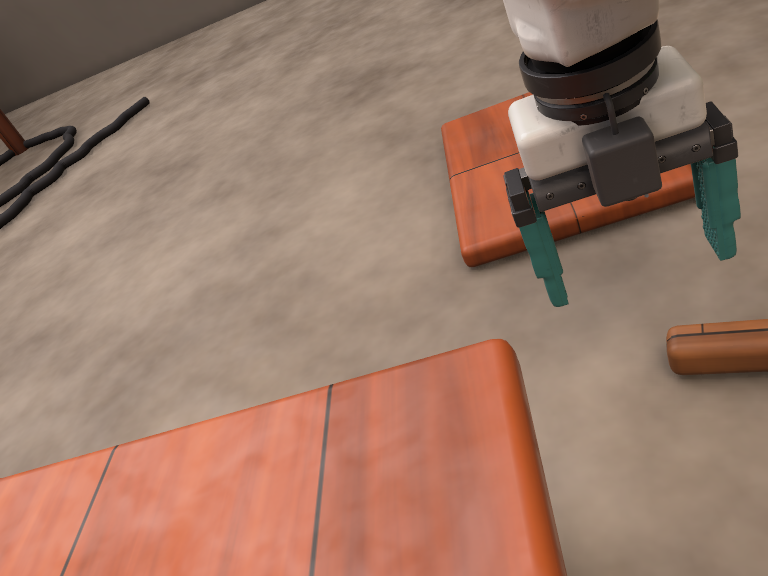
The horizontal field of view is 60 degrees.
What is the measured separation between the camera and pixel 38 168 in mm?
1531

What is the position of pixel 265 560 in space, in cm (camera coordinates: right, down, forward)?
(-5.2, 11.9, 29.1)

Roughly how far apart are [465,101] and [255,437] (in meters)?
0.712

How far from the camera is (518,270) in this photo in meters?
0.614

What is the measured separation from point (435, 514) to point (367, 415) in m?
0.072

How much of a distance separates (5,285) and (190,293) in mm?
463

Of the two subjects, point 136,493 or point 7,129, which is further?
point 7,129

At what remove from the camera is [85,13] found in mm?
2206

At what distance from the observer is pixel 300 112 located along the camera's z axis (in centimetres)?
118.8

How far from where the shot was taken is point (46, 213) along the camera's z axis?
4.286 ft

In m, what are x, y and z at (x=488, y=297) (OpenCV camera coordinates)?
(0.094, 0.009, 0.601)

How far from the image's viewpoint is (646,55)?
32.1 centimetres

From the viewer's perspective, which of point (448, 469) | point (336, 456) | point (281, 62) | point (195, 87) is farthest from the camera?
point (195, 87)

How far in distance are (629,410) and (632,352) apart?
5.4 cm

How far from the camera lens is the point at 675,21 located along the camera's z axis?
0.888 m

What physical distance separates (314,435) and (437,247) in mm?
384

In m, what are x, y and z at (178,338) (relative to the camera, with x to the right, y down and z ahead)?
(-0.231, 0.057, 0.753)

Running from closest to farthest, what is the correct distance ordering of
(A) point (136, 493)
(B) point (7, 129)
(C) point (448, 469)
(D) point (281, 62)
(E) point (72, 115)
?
(C) point (448, 469)
(A) point (136, 493)
(D) point (281, 62)
(B) point (7, 129)
(E) point (72, 115)

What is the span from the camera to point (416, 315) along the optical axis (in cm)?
62.1

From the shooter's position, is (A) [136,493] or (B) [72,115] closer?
(A) [136,493]

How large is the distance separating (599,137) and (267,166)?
0.775 meters

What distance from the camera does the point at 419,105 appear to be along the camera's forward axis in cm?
100.3

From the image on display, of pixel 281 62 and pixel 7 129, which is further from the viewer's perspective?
pixel 7 129
